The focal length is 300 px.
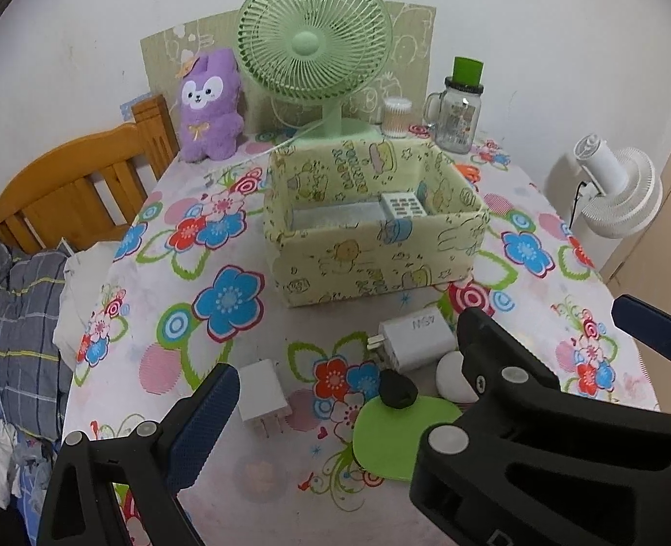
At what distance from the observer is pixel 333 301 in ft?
0.978

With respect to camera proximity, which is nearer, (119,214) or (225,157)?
(225,157)

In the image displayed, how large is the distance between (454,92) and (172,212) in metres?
0.512

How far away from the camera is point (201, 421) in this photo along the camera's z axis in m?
0.080

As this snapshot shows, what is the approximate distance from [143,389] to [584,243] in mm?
1435

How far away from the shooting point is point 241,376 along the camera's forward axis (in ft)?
0.743

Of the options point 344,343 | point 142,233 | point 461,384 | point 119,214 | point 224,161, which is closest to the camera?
point 461,384

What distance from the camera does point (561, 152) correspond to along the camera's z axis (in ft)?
2.059

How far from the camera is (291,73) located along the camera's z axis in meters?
0.331

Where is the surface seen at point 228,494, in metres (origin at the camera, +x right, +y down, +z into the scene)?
(-0.091, 0.176, 0.181)

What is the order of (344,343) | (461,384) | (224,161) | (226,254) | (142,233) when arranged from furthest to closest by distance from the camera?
(224,161) → (142,233) → (226,254) → (344,343) → (461,384)

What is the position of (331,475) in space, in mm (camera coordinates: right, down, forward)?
(-6, 156, 193)

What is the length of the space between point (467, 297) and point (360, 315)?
0.118 metres

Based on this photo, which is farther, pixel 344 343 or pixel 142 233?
pixel 142 233

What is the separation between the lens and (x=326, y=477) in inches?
7.57

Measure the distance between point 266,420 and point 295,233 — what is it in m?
0.154

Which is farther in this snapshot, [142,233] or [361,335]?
[142,233]

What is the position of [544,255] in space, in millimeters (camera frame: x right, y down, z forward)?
(279, -26, 330)

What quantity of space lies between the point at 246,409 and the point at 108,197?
30.30 inches

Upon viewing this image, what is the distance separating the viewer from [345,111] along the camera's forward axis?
1.876 ft

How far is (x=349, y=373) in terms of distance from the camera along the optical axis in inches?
9.83

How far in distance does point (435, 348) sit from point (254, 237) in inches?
9.89

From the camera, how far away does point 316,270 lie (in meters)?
0.253
